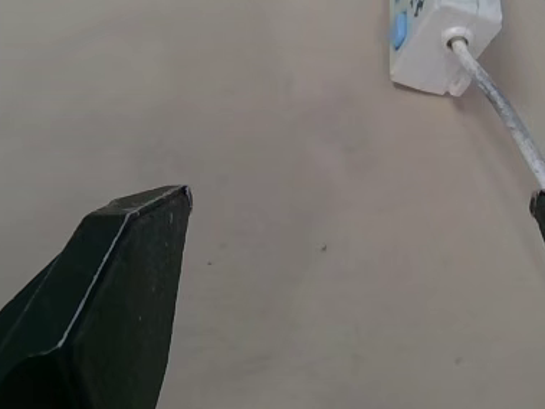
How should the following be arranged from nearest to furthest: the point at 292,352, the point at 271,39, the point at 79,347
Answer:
1. the point at 79,347
2. the point at 292,352
3. the point at 271,39

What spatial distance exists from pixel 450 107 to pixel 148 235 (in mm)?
227

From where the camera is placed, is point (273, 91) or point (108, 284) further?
point (273, 91)

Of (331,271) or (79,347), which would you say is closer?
(79,347)

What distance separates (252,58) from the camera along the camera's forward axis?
27.9 cm

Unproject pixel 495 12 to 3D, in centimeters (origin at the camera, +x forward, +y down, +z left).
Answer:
(23.7, -8.5, -9.9)

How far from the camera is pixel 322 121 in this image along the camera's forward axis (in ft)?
0.869

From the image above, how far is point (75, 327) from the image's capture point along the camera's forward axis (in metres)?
0.064

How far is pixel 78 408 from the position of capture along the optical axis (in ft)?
0.212

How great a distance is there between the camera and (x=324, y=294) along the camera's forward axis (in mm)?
223

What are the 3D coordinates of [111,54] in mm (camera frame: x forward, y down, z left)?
(269, -71, 76)

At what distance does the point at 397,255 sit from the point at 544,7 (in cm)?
20.3

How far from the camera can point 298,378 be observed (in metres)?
0.206

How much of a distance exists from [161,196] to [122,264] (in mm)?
22

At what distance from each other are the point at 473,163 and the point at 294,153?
0.086 meters

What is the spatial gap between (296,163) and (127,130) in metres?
0.075

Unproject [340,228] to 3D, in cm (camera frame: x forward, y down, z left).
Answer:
(23.9, 1.0, -2.9)

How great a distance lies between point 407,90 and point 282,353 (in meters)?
0.146

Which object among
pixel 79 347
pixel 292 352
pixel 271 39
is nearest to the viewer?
pixel 79 347

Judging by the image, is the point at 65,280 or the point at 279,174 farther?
the point at 279,174

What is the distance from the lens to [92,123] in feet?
0.818

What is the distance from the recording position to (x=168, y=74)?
0.879 ft

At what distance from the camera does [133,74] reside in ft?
0.870
